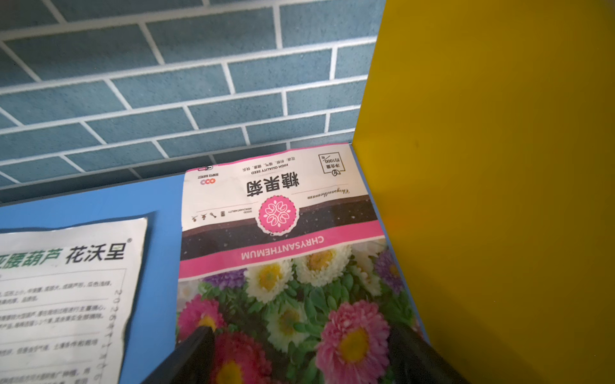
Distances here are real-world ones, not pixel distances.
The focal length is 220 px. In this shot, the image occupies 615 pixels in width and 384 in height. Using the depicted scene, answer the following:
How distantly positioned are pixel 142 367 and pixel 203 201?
7.8 centimetres

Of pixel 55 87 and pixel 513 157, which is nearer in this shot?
pixel 513 157

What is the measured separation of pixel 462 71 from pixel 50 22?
0.304 meters

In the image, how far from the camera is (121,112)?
0.838 feet

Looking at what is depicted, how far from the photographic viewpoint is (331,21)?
0.212m

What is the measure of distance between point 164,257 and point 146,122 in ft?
0.759

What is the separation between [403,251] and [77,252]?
171 millimetres

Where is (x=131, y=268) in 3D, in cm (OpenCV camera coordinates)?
(-8.9, 3.1, 11.3)

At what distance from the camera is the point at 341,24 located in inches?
8.50

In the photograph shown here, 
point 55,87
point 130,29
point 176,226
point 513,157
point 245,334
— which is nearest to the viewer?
point 513,157

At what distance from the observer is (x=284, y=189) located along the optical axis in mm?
132

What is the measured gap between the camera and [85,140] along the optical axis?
0.278m

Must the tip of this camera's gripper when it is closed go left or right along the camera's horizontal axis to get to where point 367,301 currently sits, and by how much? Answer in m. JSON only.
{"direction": "right", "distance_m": 0.032}

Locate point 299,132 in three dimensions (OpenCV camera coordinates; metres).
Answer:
(-0.002, -0.102, 0.319)

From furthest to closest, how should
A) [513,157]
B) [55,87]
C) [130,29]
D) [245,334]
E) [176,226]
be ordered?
1. [55,87]
2. [130,29]
3. [176,226]
4. [245,334]
5. [513,157]

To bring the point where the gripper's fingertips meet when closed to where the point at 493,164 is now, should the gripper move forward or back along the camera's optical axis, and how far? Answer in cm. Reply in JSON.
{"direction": "back", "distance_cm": 4.0}

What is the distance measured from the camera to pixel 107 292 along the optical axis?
10.7cm

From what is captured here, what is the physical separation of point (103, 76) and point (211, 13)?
0.427 feet

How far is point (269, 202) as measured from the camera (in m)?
0.128

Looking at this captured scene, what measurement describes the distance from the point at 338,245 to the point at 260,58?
0.212 meters

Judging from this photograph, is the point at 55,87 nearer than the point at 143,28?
No

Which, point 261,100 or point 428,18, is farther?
point 261,100

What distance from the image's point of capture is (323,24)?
0.696ft

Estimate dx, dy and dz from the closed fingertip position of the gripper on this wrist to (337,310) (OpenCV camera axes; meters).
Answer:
(0.017, -0.004, 0.005)

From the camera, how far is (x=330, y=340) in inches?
3.77

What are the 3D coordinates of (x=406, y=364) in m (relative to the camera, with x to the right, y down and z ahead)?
(0.038, 0.053, 0.076)

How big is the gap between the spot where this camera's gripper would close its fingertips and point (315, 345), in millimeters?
10
